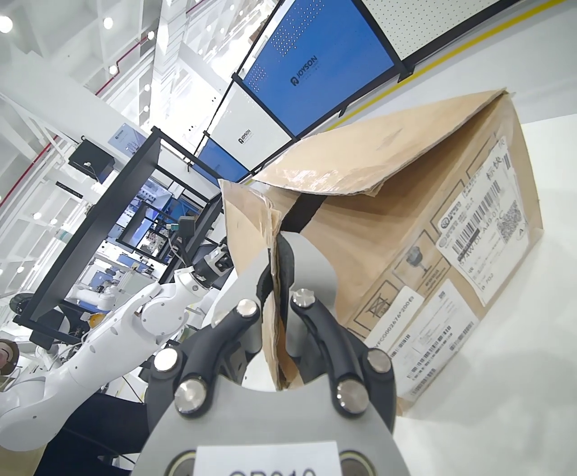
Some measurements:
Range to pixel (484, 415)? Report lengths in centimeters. Pixel (484, 415) has a depth from the camera of 16.7 cm.
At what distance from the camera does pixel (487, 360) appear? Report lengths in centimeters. Pixel (487, 360) sits 18.4 cm from the camera.
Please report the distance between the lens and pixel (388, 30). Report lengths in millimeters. In this image, the depth of pixel (388, 30) is roughly 1622 mm.
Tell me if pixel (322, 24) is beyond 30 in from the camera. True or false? True
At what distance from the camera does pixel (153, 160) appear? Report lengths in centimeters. Measured from the camera, pixel (153, 160) is 93.7 cm away.
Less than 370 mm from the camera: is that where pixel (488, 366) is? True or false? True
